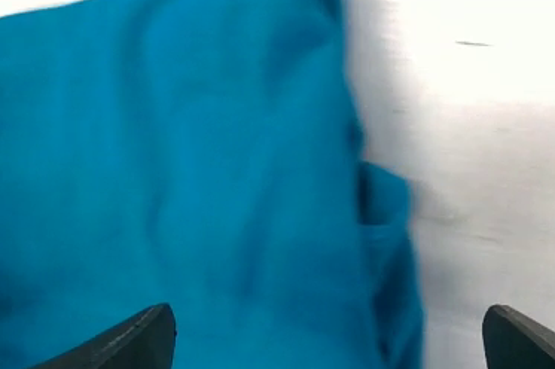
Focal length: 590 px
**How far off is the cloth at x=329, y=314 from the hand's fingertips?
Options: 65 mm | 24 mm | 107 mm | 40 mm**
65 mm

